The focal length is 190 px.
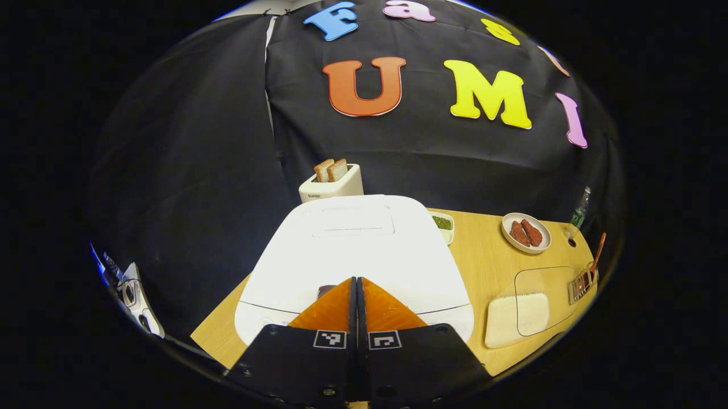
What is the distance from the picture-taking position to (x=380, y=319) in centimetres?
8.7

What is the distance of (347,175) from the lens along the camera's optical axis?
0.483 metres

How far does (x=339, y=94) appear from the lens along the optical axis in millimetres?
549

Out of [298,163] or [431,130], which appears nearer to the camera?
[431,130]

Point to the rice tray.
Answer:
(515, 318)

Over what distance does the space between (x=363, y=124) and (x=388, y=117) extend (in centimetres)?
9.4

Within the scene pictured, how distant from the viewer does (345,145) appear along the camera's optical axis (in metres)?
0.637

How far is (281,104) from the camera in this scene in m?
0.578

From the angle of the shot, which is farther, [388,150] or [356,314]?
[388,150]

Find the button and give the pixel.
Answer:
(325, 291)

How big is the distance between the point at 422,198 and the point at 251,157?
69.6cm

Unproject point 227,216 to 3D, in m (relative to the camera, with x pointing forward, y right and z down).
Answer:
(0.561, -0.531, 0.040)

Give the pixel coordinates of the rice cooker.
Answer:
(352, 250)

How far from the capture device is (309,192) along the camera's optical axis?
0.420 meters

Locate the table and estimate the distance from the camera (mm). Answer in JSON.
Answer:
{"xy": [483, 255], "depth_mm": 361}

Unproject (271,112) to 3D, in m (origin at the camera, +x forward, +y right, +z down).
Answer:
(0.603, -0.396, -0.461)

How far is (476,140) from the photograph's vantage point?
505 millimetres

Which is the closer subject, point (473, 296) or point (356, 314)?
point (356, 314)

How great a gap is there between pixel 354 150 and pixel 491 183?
1.773ft

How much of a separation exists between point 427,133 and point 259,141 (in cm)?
63.9

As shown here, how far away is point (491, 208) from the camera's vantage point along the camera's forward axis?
0.599 metres
